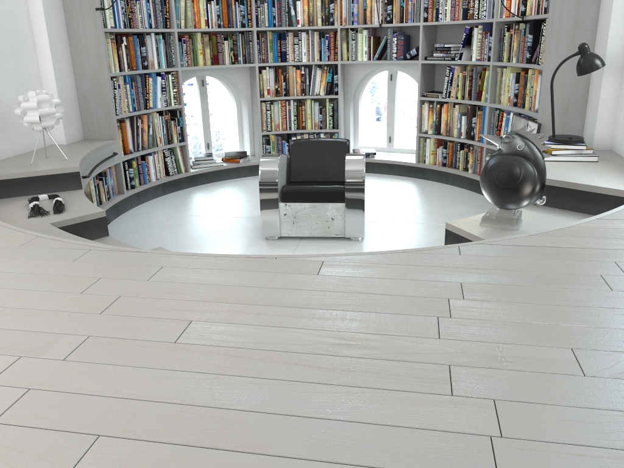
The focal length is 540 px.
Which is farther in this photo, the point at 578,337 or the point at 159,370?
the point at 578,337

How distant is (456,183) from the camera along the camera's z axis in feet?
18.8

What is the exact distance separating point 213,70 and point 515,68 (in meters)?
3.26

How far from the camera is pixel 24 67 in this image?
442 centimetres

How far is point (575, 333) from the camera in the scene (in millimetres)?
1570

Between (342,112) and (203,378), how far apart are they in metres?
5.35

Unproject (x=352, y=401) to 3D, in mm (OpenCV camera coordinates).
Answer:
(98, 442, 1301)

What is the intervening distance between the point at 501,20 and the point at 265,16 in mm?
2517

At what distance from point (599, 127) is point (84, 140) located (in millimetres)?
4323

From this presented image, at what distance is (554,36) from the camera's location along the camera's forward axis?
4049mm

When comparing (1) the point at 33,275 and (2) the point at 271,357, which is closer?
(2) the point at 271,357

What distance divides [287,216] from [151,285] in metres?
2.35

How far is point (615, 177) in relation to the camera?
10.6 feet

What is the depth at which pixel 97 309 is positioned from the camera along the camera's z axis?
1783mm

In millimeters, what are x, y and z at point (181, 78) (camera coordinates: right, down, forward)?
(-1360, -1451, 5619)

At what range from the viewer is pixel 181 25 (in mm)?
5546

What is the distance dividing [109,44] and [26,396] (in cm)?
416

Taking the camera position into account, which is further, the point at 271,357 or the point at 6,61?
the point at 6,61

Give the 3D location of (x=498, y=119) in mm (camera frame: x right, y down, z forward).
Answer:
(1762, -928, 5114)

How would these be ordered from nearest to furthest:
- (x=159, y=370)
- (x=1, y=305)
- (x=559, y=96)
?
(x=159, y=370)
(x=1, y=305)
(x=559, y=96)

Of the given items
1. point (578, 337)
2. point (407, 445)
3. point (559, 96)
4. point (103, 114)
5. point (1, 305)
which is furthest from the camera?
point (103, 114)

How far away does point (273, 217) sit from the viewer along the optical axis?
4259 millimetres

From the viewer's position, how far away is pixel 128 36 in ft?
16.7
